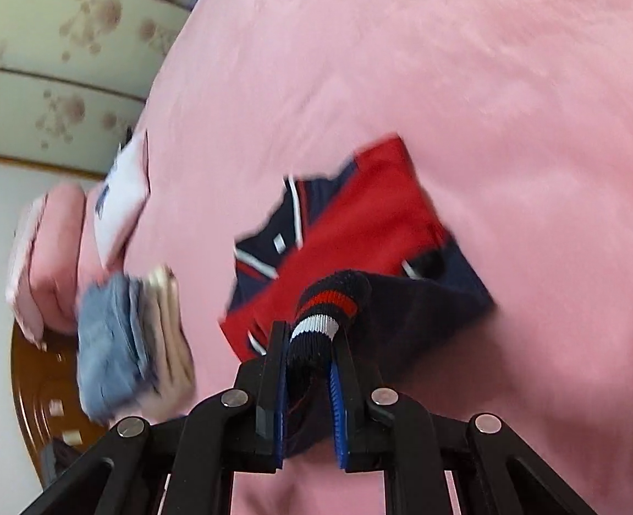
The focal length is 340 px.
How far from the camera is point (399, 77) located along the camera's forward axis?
0.982 ft

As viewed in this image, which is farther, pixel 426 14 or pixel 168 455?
pixel 426 14

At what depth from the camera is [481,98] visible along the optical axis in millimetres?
241

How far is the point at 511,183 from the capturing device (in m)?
0.226

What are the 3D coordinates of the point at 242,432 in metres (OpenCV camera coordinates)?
(-0.017, 0.042, 0.074)

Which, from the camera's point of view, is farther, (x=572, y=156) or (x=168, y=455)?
(x=572, y=156)

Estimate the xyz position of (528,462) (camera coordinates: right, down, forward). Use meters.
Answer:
(0.048, 0.046, 0.056)

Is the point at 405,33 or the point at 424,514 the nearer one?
the point at 424,514

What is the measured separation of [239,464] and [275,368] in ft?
0.102

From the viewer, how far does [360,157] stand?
1.093ft

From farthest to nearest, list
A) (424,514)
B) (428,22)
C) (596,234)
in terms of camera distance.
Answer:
(428,22), (596,234), (424,514)

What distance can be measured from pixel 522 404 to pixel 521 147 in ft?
0.630

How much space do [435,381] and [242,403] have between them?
22.4 centimetres

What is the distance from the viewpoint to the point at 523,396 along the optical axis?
20.4 cm

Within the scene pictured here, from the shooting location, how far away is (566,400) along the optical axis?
18.1 centimetres

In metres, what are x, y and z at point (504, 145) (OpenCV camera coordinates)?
(0.147, -0.085, 0.229)

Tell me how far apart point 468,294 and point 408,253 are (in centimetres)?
6.7

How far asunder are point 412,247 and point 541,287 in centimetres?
11.5

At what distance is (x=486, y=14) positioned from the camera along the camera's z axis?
230 mm

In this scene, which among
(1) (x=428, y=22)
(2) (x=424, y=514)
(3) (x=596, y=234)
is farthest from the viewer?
(1) (x=428, y=22)

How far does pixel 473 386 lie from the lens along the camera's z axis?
23.5cm

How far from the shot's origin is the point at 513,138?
0.733ft

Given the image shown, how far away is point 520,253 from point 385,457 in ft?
0.678
